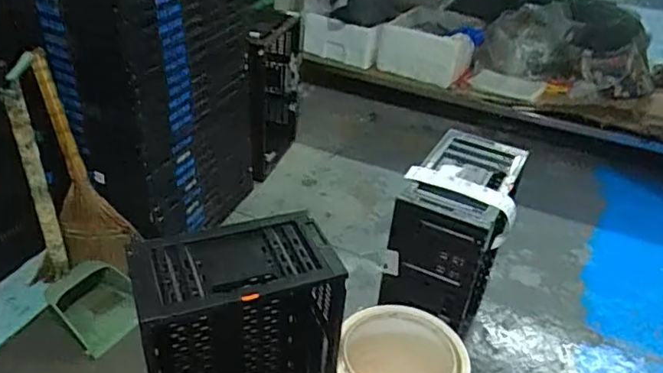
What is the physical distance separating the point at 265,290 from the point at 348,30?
6.471 ft

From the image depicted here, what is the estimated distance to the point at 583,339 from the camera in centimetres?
186.2

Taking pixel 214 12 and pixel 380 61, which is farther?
pixel 380 61

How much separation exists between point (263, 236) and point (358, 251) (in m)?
0.855

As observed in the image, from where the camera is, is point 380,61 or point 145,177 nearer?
point 145,177

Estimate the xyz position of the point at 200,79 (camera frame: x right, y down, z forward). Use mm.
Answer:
(-380, -309, 1675)

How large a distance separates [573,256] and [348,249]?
2.670 ft

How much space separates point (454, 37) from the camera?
111.70 inches

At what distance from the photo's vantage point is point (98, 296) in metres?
1.740

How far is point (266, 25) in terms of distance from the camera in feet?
7.088

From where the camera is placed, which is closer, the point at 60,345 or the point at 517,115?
the point at 60,345

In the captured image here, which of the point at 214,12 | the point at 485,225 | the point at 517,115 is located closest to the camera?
the point at 485,225

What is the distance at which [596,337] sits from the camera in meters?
1.865

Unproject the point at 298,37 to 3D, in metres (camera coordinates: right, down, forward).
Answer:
(-0.132, -0.601, 2.351)

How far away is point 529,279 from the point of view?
2.050 meters

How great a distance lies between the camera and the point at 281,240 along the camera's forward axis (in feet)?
4.009

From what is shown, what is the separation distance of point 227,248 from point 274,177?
1.161m

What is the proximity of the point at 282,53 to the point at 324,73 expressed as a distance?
325 mm

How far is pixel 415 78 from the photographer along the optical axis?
2.800 meters

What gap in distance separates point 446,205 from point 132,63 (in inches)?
33.87

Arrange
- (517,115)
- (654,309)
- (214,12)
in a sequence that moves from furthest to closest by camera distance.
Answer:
(517,115) → (654,309) → (214,12)

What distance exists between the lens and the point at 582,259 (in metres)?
2.134

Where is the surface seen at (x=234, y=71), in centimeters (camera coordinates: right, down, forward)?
(-32.0, -37.9, 191.5)
